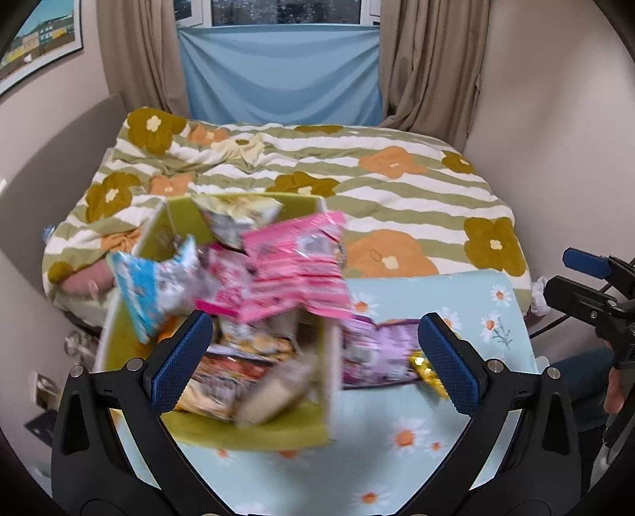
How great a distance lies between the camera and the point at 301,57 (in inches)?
39.87

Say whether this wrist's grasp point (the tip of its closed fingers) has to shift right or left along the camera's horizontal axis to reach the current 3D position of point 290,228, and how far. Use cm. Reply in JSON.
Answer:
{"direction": "left", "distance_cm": 2.8}

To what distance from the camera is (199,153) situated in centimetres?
84.3

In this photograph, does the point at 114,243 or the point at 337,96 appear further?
the point at 337,96

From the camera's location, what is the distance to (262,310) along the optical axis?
22.1 centimetres

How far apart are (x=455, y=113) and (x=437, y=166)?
1.859 ft

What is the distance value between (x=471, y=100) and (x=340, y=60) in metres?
0.792

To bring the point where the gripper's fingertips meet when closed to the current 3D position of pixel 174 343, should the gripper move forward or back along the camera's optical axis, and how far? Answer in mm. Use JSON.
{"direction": "back", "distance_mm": 56}

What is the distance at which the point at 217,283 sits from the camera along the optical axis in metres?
0.264

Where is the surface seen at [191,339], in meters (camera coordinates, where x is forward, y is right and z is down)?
(0.082, -0.050, 0.037)

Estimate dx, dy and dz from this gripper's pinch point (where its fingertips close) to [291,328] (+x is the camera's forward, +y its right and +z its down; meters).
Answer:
(0.117, -0.028, 0.052)

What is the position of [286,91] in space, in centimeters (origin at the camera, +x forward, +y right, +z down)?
(115.8, -17.7, -85.7)

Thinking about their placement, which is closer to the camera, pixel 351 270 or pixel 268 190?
pixel 351 270

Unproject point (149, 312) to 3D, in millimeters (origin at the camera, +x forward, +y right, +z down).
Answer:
(217, -188, 74)

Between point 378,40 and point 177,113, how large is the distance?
1161mm

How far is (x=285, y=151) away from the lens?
944 mm

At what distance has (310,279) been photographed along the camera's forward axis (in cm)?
22.0

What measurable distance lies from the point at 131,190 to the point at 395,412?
98.0cm

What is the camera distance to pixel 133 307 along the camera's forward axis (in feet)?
0.682

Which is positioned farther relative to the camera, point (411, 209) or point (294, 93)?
point (294, 93)

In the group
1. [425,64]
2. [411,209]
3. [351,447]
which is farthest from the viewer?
[425,64]

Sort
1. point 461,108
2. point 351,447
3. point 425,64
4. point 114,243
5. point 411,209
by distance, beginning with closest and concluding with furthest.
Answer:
point 351,447 < point 114,243 < point 411,209 < point 425,64 < point 461,108

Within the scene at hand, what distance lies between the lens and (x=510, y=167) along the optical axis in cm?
87.1

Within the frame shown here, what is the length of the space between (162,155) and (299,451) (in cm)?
104.5

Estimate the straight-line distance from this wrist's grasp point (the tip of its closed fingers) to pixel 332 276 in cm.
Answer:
9.3

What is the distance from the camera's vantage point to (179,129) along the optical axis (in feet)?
2.685

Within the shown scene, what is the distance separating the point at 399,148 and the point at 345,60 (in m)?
0.615
